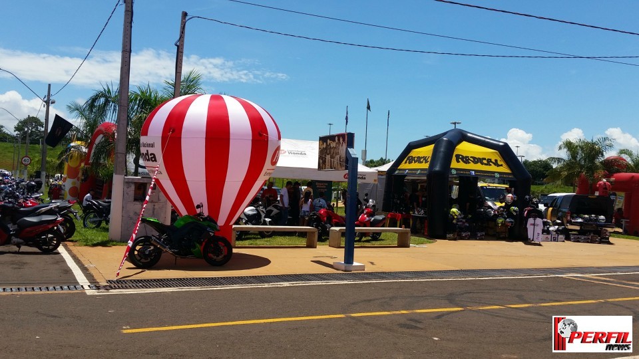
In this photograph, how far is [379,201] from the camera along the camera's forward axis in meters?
30.1

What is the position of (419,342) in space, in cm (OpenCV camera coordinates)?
(114, 187, 643)

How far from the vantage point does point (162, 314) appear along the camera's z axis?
719 cm

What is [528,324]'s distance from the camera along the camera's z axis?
762cm

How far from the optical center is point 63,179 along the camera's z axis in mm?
29938

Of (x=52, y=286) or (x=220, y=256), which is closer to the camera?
(x=52, y=286)

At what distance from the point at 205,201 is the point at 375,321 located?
5790mm

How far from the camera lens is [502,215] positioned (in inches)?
831

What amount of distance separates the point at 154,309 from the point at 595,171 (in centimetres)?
3161

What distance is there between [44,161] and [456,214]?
24145mm

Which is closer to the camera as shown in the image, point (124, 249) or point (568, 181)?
point (124, 249)

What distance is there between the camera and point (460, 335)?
6855 mm

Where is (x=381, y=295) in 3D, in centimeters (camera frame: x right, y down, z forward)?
(102, 192, 927)

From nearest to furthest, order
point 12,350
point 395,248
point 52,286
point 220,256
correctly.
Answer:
1. point 12,350
2. point 52,286
3. point 220,256
4. point 395,248

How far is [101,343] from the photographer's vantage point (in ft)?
19.0

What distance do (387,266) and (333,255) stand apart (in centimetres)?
185

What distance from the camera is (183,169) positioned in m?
11.8

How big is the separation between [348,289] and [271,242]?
649 centimetres

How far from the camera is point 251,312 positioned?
297 inches

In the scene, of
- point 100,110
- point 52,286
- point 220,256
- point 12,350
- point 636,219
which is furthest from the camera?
point 636,219

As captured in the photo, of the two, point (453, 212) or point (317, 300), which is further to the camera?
point (453, 212)

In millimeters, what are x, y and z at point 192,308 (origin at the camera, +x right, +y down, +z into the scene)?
(-1723, 1760, 7637)

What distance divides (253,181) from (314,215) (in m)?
5.29
